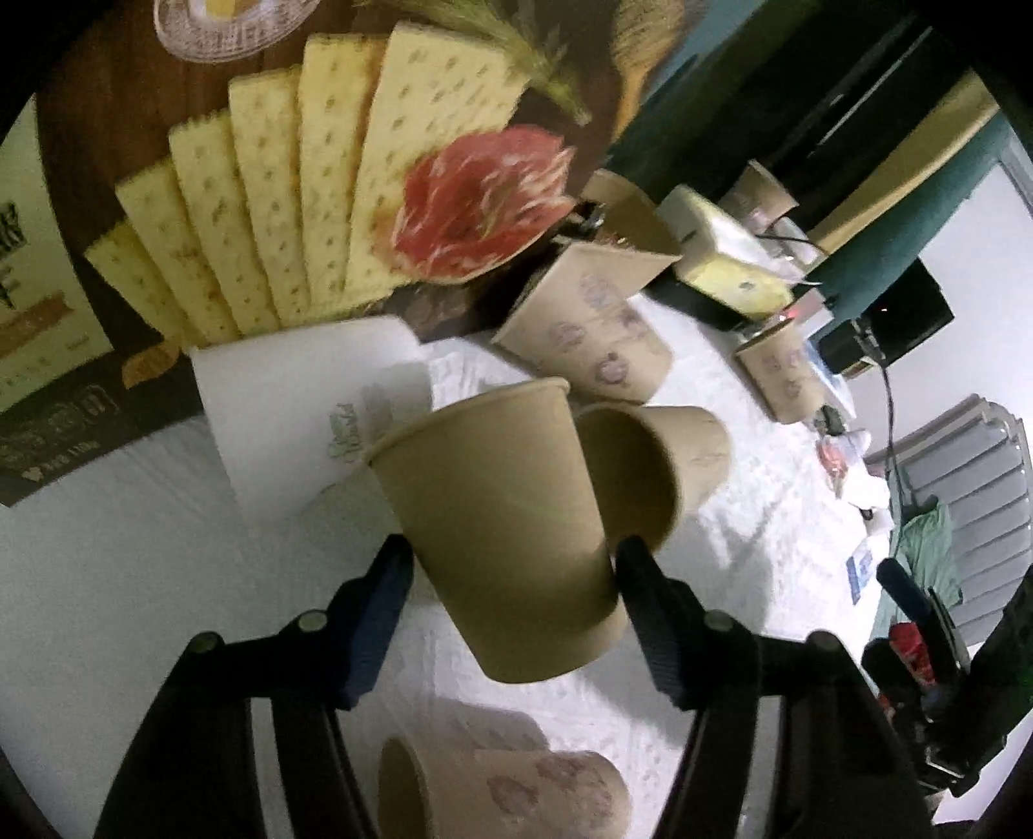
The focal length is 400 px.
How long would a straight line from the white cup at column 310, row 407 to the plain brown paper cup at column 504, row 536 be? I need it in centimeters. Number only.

7.1

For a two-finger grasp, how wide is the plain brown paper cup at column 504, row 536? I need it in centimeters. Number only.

5.1

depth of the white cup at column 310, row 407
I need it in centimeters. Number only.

11.1

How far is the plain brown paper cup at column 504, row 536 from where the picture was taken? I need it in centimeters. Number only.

9.6

